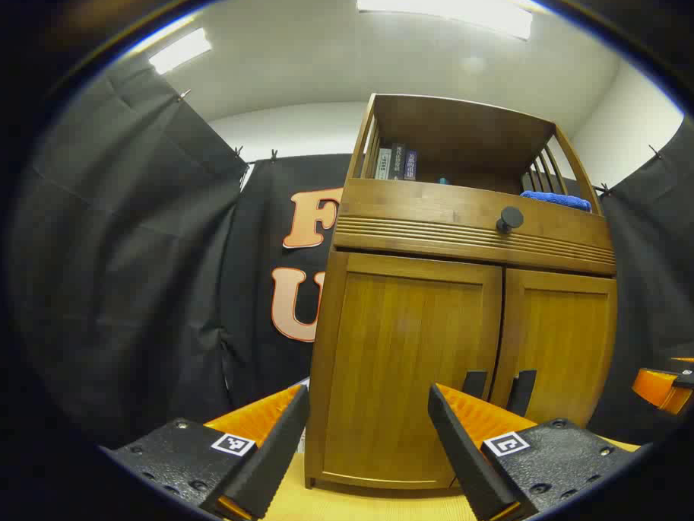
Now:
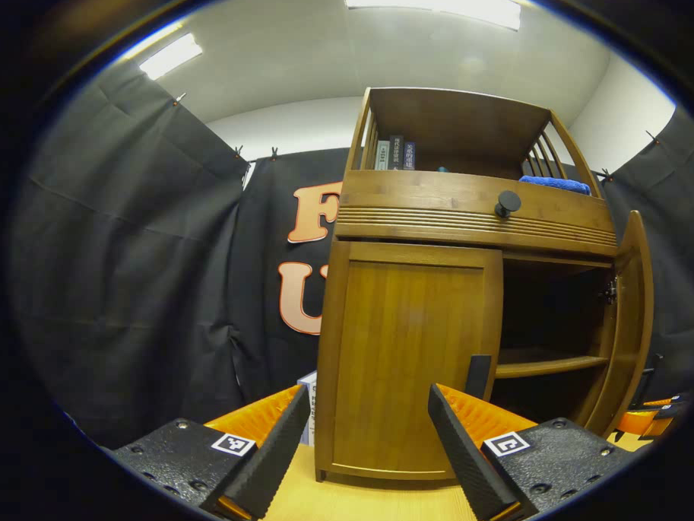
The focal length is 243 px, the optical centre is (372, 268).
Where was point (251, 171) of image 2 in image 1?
[250, 173]
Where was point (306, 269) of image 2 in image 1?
[300, 275]
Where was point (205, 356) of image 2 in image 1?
[194, 357]
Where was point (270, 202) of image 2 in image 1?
[267, 205]
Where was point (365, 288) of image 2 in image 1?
[362, 300]
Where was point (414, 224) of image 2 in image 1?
[414, 237]
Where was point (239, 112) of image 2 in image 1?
[241, 111]
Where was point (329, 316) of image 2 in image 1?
[324, 325]
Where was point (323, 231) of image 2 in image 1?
[319, 238]
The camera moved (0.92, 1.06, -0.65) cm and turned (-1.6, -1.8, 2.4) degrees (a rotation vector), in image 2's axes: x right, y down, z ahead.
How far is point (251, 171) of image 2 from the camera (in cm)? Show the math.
Match in image 1: (250, 173)
Lens distortion: too large to triangulate
Depth by eye ≈ 110.6 cm
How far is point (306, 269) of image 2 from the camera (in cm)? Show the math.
Match in image 1: (300, 275)
Lens distortion: small
With the camera's turn undone = (300, 275) rotated by (1.6, 1.8, -2.4) degrees = (308, 271)
Disparity in x = 308 - 306 = 2 px, too small to triangulate
Depth by eye ≈ 91.8 cm
